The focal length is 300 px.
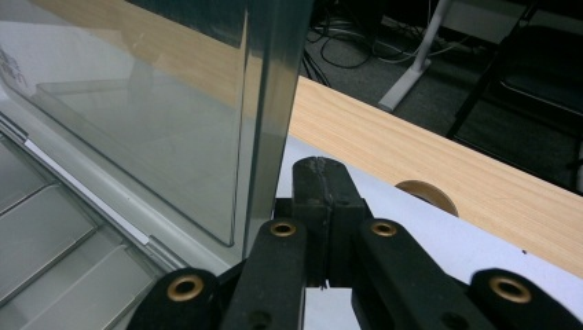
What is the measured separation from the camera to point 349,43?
1.617 meters

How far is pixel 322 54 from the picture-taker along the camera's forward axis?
1532mm

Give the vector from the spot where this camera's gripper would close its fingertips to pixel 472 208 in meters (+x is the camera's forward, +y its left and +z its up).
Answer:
(0.104, -0.124, -0.026)

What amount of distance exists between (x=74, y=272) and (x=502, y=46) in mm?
989

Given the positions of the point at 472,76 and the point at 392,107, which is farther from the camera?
the point at 472,76

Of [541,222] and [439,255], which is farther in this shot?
[541,222]

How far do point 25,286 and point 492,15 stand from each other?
149.1 centimetres

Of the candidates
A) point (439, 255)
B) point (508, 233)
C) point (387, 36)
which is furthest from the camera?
point (387, 36)

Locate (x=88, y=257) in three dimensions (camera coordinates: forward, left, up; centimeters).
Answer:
(15.4, 10.5, -4.8)

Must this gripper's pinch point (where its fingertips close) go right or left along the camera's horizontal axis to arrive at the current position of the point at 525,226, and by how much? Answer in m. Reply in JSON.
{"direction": "right", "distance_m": 0.157}

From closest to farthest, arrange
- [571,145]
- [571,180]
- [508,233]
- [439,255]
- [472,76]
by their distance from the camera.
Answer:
[439,255], [508,233], [571,180], [571,145], [472,76]

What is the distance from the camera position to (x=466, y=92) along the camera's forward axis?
1.394m

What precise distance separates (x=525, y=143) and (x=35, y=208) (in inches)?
59.62

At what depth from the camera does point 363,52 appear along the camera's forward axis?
155.8 centimetres

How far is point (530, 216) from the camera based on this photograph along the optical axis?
215mm

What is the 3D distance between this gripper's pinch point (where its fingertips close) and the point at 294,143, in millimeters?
106

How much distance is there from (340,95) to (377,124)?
49 mm

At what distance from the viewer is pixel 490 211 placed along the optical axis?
0.710 feet

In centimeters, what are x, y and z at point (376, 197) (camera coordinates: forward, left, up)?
(18.8, -5.4, -2.1)

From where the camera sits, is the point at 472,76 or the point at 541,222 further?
the point at 472,76

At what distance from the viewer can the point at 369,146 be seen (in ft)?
0.825

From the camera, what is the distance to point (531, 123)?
1.286 metres

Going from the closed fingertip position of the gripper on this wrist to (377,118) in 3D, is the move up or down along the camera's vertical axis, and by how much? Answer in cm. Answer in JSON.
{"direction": "up", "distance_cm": 4.8}

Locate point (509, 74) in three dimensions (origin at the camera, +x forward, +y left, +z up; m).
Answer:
(0.749, -0.552, 0.226)

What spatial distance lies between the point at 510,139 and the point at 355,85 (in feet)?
2.220

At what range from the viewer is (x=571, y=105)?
67.0 centimetres

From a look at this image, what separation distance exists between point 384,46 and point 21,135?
5.620 ft
